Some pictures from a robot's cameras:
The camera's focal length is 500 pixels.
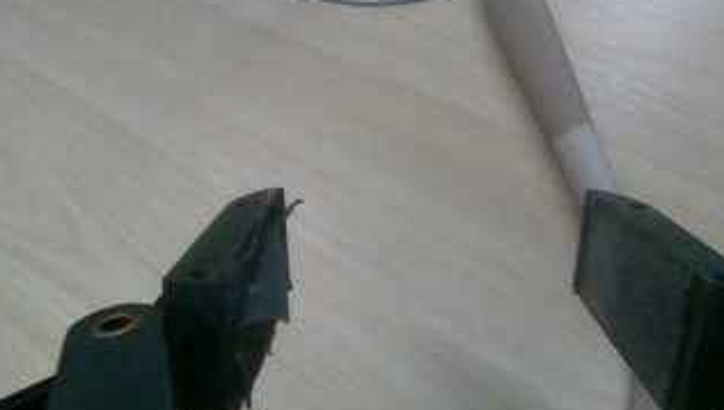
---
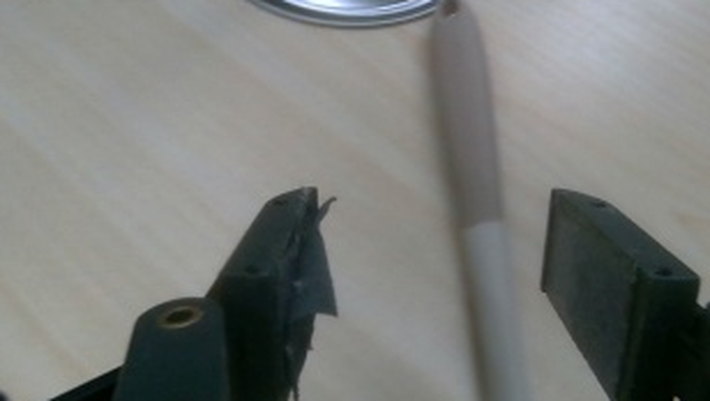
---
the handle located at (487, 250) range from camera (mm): 179
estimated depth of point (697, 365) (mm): 65
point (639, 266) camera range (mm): 69
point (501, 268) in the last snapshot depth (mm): 177
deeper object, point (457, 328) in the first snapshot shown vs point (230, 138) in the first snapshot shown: point (230, 138) in the first snapshot shown
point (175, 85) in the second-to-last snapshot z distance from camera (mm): 228
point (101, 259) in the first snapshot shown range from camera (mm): 178
